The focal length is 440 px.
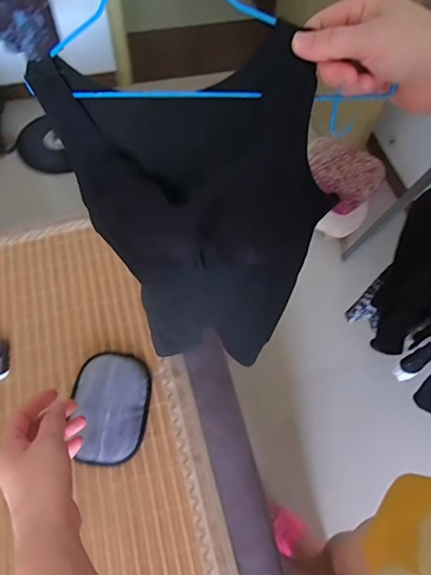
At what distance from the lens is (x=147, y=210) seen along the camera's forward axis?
528 millimetres

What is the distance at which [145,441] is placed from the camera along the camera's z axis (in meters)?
0.782

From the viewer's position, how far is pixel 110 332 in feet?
2.871

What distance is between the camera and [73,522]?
333mm

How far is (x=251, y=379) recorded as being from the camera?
1.337 metres

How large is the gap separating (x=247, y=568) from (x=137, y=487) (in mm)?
219

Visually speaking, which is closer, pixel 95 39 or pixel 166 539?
pixel 166 539

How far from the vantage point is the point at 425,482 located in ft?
1.946

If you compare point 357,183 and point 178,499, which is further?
point 357,183

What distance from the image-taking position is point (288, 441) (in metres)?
1.306

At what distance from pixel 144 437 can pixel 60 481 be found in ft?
1.511

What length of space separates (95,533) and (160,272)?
43.7 cm

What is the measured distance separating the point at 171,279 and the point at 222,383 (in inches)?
12.66

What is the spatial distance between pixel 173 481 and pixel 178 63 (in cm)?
184.3

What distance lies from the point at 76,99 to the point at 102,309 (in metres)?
0.511

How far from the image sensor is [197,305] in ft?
2.246

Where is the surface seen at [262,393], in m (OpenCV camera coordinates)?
(0.143, 0.326, 1.335)

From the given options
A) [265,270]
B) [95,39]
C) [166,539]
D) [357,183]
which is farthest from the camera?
[95,39]

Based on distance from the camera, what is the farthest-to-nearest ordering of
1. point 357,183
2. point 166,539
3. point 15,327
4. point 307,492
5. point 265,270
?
point 357,183, point 307,492, point 15,327, point 166,539, point 265,270

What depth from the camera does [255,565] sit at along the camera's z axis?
70.6 centimetres

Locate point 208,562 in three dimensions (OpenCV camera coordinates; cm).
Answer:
(-1.1, 44.0, 69.8)

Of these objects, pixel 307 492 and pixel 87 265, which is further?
pixel 307 492

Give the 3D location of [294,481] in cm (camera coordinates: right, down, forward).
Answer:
(23.0, 56.6, 126.9)
